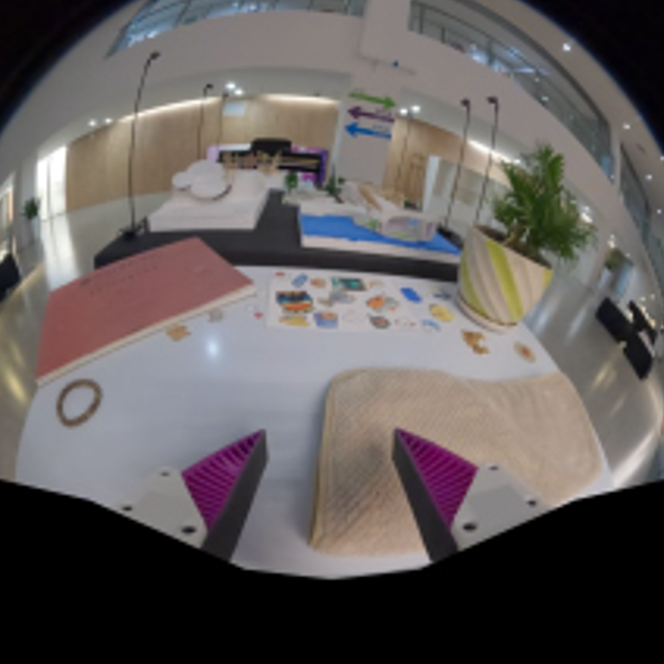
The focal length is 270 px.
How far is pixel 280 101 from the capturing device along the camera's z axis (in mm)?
3599

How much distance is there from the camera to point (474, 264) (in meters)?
0.391

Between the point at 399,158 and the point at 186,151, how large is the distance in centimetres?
421.0

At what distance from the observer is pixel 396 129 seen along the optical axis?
163.88 inches

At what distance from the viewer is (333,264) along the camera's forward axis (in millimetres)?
613

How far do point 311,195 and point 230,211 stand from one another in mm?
454

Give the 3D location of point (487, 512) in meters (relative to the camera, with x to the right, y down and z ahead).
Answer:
(0.053, 0.061, 0.066)

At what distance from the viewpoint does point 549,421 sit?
242mm

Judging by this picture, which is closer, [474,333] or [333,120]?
[474,333]

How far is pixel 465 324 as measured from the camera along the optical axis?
43.0 centimetres

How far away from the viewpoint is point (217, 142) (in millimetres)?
3890

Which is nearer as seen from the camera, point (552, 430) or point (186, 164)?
point (552, 430)

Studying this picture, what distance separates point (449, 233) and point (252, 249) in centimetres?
75.3

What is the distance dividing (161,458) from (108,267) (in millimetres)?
420

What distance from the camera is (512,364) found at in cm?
36.3

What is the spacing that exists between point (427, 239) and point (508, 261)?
0.413 m

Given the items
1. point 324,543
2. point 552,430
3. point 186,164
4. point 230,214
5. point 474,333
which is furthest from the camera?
point 186,164

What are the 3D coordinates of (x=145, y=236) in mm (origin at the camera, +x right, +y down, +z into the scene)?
(-523, -268, 601)

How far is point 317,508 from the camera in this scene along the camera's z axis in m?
0.161

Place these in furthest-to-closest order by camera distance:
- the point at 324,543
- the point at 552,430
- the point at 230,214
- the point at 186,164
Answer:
the point at 186,164 → the point at 230,214 → the point at 552,430 → the point at 324,543

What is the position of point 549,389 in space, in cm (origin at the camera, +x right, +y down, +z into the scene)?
(30.9, 8.3, 28.8)

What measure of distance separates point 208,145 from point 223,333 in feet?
17.972

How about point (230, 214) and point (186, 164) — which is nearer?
point (230, 214)
